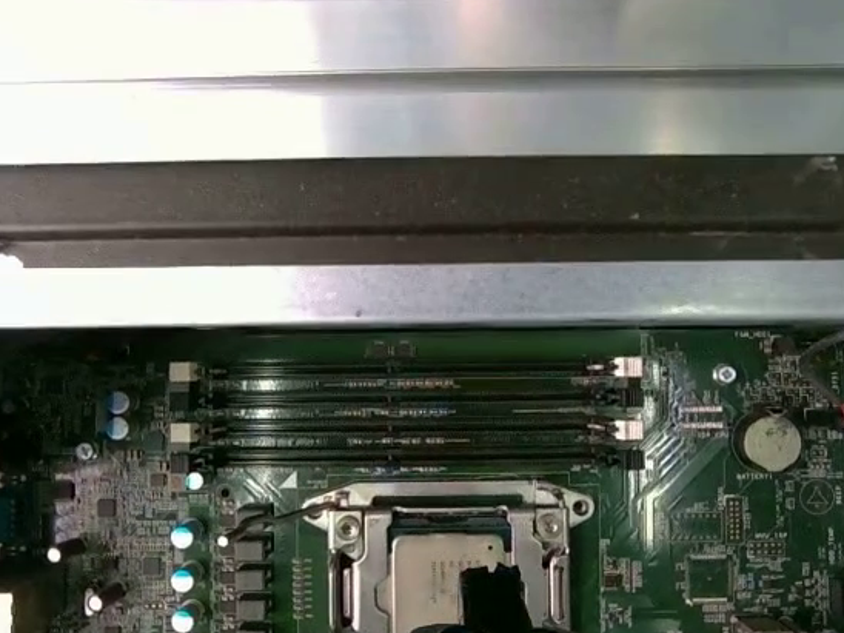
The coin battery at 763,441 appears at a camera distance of 21.0cm.
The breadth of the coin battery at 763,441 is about 2.3cm.
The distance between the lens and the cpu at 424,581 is 20.8cm.
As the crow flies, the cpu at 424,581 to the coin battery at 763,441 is 12.7cm.
